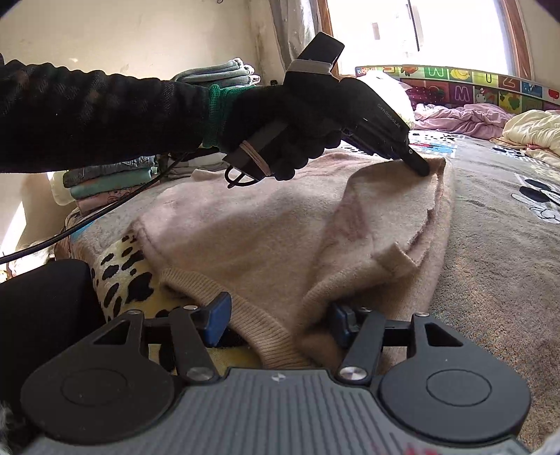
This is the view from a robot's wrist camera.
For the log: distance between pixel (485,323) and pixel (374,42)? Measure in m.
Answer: roughly 2.069 m
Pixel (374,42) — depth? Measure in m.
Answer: roughly 1.437 m
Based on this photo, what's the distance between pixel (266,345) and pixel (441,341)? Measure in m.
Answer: roughly 0.091 m
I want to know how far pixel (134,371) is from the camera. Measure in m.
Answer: roughly 0.052 m
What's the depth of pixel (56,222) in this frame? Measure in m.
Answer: roughly 1.232 m
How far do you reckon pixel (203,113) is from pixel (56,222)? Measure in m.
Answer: roughly 1.671 m
